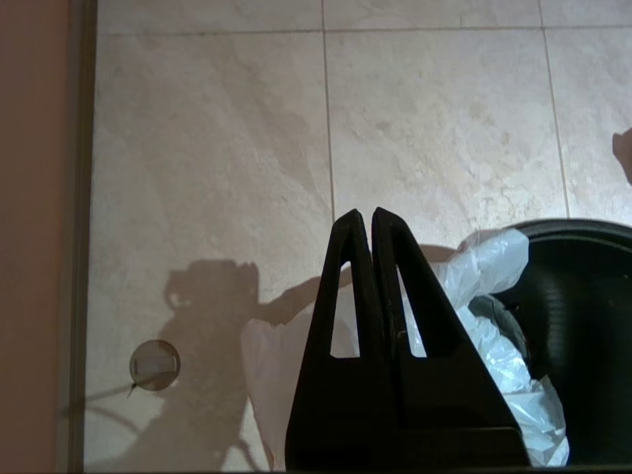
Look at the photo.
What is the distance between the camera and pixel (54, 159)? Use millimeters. 504 mm
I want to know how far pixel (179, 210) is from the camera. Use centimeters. 56.8 cm
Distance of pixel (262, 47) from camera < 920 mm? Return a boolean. True
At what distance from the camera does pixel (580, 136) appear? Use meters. 0.586 m
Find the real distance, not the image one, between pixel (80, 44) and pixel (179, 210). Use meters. 0.244 m
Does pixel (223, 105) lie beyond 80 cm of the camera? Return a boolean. False
